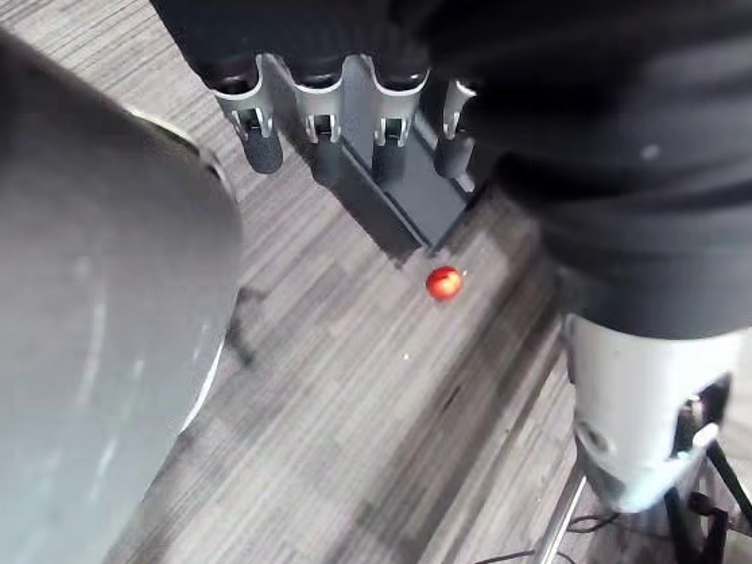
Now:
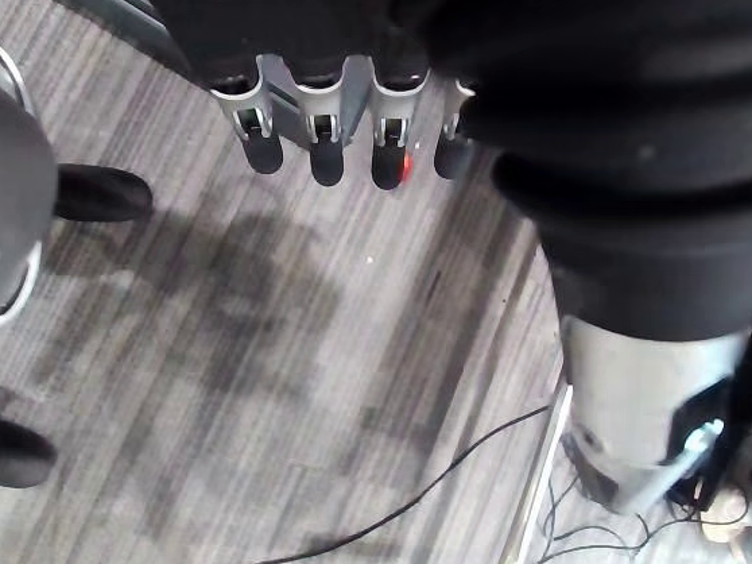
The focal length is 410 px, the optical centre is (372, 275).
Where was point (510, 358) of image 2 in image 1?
[501, 489]
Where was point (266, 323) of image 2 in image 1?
[307, 387]
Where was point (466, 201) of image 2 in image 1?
[492, 331]
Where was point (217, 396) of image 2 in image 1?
[242, 446]
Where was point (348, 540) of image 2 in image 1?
out of view
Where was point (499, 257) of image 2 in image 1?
[509, 388]
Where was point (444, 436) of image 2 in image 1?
[427, 557]
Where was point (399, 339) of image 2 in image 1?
[412, 439]
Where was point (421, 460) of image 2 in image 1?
out of view
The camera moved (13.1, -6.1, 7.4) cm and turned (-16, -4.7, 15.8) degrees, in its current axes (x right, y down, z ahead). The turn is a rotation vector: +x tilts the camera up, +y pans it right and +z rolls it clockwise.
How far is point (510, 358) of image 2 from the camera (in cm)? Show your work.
In image 1: (501, 489)
Lens distortion: small
With the camera's turn undone = (501, 489) rotated by (16, 4.7, -15.8) degrees = (562, 321)
Parallax in x = 562 − 510 = 52 px
Pixels from centre = 562 − 372 = 190 px
Depth = (focal length × move right − pixels from centre × move ahead) / parallax = (410 × 13.1 − 190 × 7.4) / 52 = (5371 − 1406) / 52 = 3965 / 52 = 76.2 cm
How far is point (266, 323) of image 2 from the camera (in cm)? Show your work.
In image 1: (307, 387)
Lens distortion: small
With the camera's turn undone = (307, 387) rotated by (16, 4.7, -15.8) degrees = (359, 279)
Parallax in x = 359 − 266 = 93 px
Pixels from centre = 359 − 372 = -13 px
Depth = (focal length × move right − pixels from centre × move ahead) / parallax = (410 × 13.1 − (-13) × 7.4) / 93 = (5371 − (-96.2)) / 93 = 5467.2 / 93 = 58.8 cm
